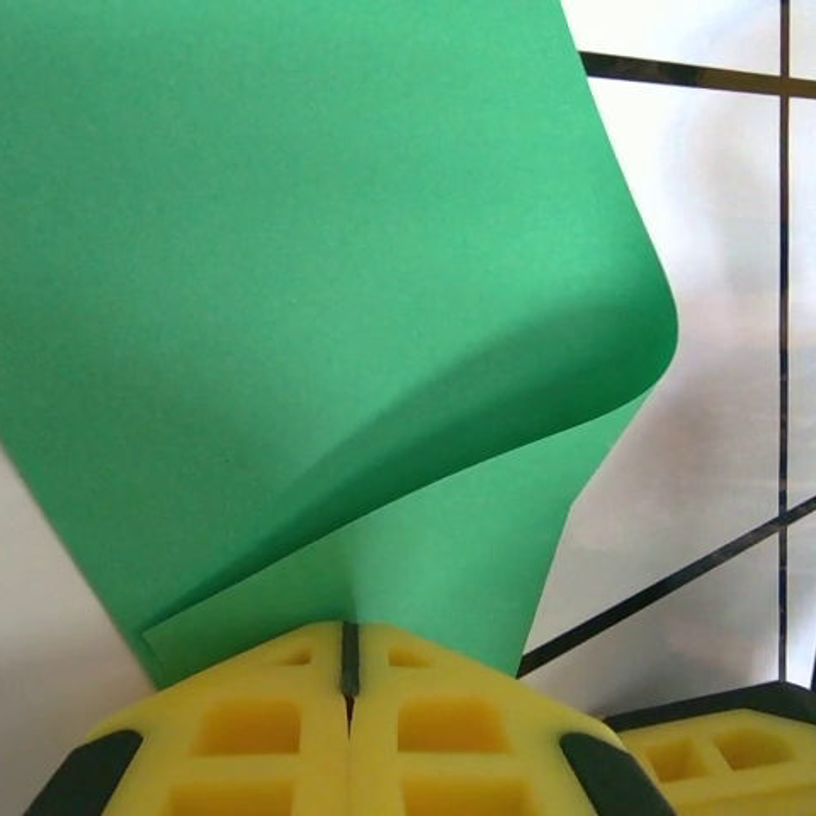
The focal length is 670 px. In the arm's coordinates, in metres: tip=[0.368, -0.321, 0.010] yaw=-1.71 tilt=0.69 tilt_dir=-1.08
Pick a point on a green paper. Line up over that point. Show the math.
Green paper: pixel (288, 281)
Where the gripper would land: (340, 650)
Offset right in the picture: about -0.009 m
Offset up in the picture: about 0.051 m
Picture right, in the arm's axes = (cos(yaw), sin(yaw)) = (cos(-1.71), sin(-1.71)) = (-0.139, -0.990)
Picture up, in the arm's axes = (-sin(yaw), cos(yaw)) = (0.990, -0.139)
Move = offset right * picture right + offset up * picture up = -0.009 * (-0.139, -0.990) + 0.051 * (0.990, -0.139) = (0.052, 0.002) m
New position = tip + move = (0.368, -0.321) + (0.052, 0.002) = (0.420, -0.319) m
Length of the move = sqrt(0.052^2 + 0.002^2) = 0.052 m
Lined up before moving (within 0.02 m)? 0.052 >= 0.02, so no
